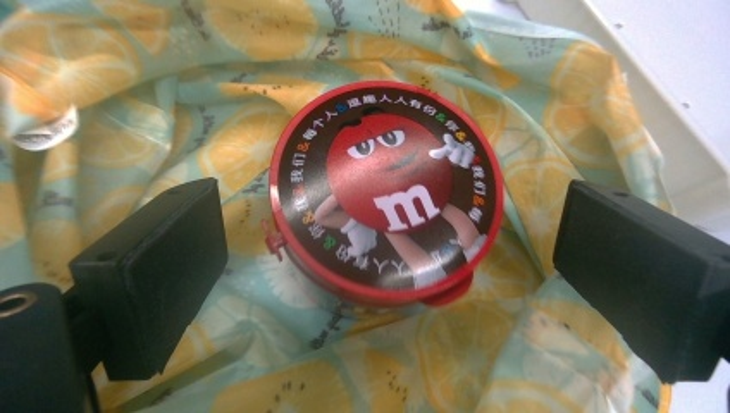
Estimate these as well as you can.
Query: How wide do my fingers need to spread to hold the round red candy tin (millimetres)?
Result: 62 millimeters wide.
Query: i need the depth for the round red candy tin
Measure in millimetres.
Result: Depth: 102 millimeters.
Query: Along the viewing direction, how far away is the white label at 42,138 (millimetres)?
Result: Maybe 120 millimeters.
